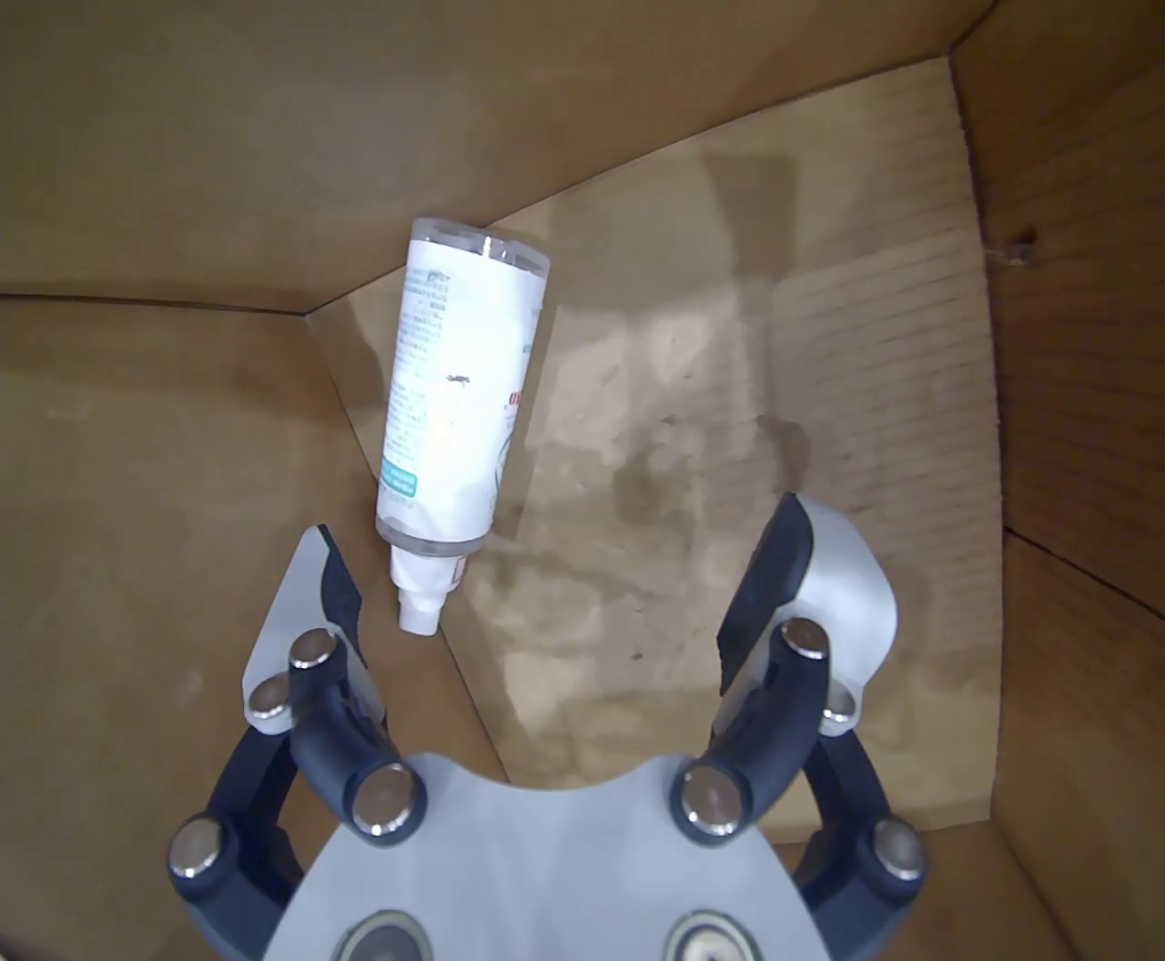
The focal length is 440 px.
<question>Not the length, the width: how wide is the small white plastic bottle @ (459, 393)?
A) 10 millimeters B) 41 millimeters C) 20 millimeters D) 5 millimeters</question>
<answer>B)</answer>
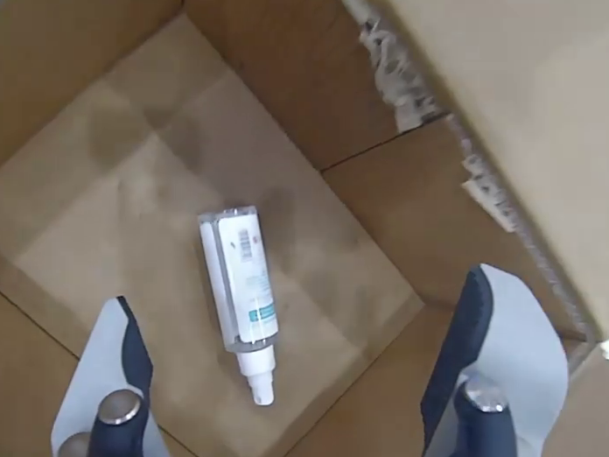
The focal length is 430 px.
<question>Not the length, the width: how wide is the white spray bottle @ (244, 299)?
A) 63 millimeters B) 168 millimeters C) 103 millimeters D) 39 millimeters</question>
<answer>D)</answer>
